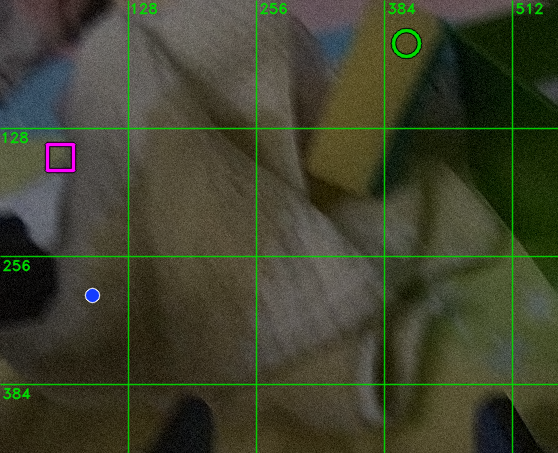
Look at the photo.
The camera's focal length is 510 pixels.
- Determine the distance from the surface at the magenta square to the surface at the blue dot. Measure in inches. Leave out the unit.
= 10.2
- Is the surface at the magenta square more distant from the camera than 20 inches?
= No
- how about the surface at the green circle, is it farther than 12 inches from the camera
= No
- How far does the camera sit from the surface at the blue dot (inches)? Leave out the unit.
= 5.4
